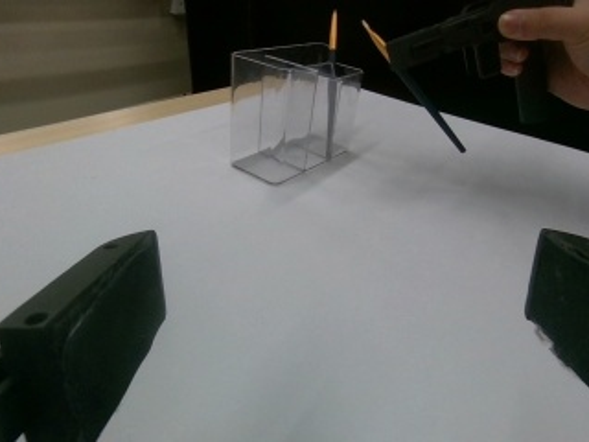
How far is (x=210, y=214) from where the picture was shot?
308 mm

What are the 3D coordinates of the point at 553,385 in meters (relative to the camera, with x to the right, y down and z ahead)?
(0.136, 0.086, 0.204)

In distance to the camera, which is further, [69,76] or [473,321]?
[69,76]

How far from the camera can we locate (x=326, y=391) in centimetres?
19.0

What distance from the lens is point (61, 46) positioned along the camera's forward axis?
1370mm

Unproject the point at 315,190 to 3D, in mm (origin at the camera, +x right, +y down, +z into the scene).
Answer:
(19, -27, 357)

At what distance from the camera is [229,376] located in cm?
19.2

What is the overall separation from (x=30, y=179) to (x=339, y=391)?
0.292 m

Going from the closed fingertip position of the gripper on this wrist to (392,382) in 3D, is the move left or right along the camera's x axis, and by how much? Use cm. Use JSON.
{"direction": "right", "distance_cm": 3.7}

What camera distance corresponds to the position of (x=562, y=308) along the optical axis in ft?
0.284

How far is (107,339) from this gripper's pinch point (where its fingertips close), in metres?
0.064

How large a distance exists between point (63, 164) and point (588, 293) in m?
0.378

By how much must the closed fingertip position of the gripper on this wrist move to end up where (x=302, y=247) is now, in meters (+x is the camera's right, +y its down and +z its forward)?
(-0.006, 0.011, 0.171)

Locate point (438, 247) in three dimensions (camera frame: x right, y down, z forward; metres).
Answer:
(0.110, 0.020, 0.300)

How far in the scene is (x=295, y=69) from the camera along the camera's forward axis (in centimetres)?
30.9

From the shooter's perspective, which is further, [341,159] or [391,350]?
[341,159]

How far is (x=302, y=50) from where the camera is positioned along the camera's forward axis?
15.48 inches

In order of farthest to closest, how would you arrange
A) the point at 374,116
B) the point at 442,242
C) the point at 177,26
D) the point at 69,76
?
1. the point at 177,26
2. the point at 69,76
3. the point at 374,116
4. the point at 442,242

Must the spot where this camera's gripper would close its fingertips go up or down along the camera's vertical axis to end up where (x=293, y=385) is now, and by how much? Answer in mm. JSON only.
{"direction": "down", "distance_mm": 71}

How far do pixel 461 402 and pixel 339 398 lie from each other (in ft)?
0.198

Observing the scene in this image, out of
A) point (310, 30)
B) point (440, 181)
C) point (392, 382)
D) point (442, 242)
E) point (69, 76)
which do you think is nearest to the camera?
point (392, 382)

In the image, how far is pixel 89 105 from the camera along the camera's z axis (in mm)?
1526

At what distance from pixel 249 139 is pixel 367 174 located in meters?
0.121

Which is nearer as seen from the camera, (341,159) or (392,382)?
(392,382)

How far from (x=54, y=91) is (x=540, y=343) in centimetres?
162.3

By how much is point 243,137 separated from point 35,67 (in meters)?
1.340

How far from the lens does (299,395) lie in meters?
0.187
